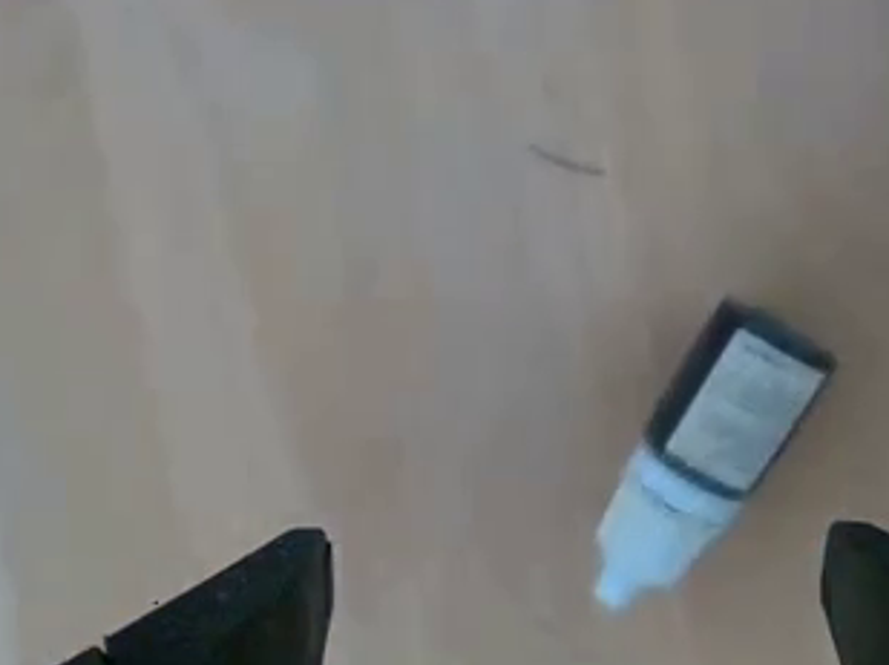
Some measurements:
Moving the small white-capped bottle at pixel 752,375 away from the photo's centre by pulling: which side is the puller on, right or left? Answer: right
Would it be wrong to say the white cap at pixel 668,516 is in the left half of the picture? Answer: yes
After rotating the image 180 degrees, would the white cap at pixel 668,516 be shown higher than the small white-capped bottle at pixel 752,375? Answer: yes
